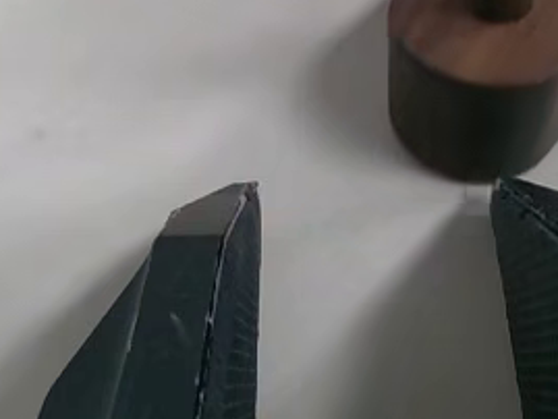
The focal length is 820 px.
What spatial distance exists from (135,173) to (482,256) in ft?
0.157

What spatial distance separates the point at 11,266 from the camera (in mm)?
108

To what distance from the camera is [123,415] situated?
69 millimetres

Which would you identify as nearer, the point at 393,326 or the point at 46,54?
the point at 393,326

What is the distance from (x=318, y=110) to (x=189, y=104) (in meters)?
0.019

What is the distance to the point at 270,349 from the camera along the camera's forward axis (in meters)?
0.098

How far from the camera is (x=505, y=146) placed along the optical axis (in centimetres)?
10.4

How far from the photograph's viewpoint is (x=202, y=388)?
0.073 m

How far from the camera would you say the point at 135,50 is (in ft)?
0.419

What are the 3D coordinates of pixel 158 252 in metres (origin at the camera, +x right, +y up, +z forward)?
(-0.014, -0.005, 0.094)

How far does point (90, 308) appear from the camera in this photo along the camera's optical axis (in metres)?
0.103

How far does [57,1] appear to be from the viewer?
13.6 cm

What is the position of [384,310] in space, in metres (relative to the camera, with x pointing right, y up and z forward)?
(0.013, -0.012, 0.100)

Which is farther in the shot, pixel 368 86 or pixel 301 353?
pixel 368 86

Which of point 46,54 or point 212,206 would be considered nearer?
point 212,206

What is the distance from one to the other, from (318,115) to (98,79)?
3.5 cm

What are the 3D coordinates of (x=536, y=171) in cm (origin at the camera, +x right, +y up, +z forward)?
(3.5, 0.5, 11.0)

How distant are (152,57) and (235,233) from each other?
39 millimetres

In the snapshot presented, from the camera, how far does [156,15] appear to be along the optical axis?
0.433 ft

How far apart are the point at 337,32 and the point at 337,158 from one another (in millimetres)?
25
